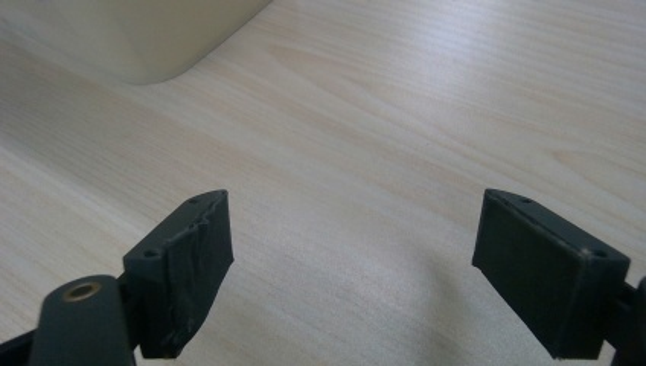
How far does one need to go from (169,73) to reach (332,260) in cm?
12.4

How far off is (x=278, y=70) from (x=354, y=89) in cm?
4.1

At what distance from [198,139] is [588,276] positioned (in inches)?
5.60

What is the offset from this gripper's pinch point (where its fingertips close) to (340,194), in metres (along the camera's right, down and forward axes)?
(-0.002, -0.002, 0.022)

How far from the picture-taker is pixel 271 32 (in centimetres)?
18.7

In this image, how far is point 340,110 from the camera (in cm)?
15.7

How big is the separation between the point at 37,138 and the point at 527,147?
0.222 meters

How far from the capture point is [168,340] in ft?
0.213

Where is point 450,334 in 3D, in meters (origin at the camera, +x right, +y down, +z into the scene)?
(0.042, 0.050, 0.108)

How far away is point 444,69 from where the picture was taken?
0.171m

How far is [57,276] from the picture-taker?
4.67 inches

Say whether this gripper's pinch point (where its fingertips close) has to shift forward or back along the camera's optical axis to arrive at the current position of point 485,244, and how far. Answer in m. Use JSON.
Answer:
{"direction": "back", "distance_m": 0.026}

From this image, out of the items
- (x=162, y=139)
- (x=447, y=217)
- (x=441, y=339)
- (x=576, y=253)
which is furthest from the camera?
(x=162, y=139)

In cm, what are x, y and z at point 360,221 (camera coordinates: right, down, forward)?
(1.5, 1.5, 12.9)

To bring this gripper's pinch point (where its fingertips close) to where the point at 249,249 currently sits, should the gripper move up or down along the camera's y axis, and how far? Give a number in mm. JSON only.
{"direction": "down", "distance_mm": 18}

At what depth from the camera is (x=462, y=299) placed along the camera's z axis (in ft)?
0.373

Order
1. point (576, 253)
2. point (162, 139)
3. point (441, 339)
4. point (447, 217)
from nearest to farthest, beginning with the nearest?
1. point (576, 253)
2. point (441, 339)
3. point (447, 217)
4. point (162, 139)

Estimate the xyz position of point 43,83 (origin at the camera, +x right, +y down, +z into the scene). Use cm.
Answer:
(-14.3, -5.1, 16.8)

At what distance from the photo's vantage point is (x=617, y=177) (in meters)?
0.138

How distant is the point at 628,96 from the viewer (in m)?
0.161

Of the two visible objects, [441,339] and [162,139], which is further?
[162,139]

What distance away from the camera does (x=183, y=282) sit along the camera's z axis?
0.221ft

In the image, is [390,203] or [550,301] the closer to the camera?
[550,301]

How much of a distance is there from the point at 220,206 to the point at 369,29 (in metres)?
0.149

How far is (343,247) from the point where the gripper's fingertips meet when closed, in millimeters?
21

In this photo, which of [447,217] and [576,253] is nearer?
[576,253]
